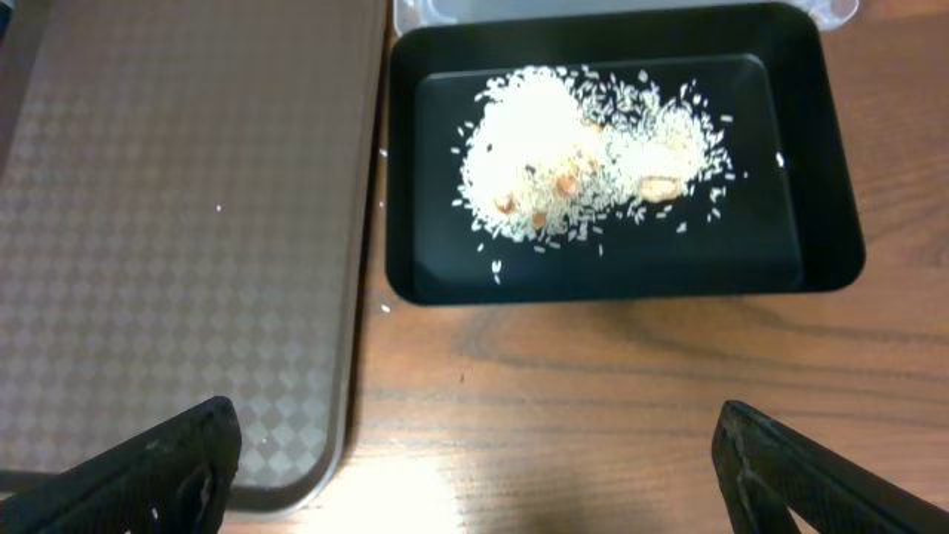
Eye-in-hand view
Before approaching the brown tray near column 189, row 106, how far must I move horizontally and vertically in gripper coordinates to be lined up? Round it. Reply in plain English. The sideways and vertical offset from the gripper's axis to the brown tray near column 189, row 106 is 21 centimeters to the left and 3 centimeters up.
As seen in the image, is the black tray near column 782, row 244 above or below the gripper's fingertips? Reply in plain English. In the image, the black tray near column 782, row 244 is above the gripper's fingertips.
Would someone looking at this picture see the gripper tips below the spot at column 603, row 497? No.
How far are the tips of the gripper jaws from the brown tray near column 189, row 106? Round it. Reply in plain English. The brown tray near column 189, row 106 is located 37 centimeters from the end effector's fingertips.
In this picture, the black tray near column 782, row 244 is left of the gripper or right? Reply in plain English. From the hand's current position, the black tray near column 782, row 244 is to the right.
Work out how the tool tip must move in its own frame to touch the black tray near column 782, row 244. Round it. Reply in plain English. Using the gripper's own axes, the move from the fingertips to the black tray near column 782, row 244 is 20 centimeters to the right, 4 centimeters down and 21 centimeters forward.
